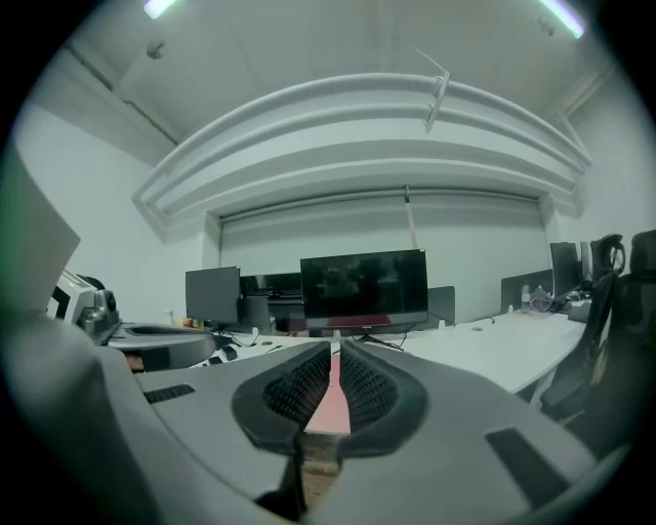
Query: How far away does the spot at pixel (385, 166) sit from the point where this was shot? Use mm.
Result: 1012
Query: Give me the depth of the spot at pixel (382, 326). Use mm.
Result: 724
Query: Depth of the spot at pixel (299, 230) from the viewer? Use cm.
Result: 130.9
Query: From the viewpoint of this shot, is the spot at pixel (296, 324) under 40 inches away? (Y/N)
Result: N.
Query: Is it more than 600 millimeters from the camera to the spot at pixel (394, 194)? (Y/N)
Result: Y.
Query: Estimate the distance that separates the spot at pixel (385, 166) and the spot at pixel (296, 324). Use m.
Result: 1.468
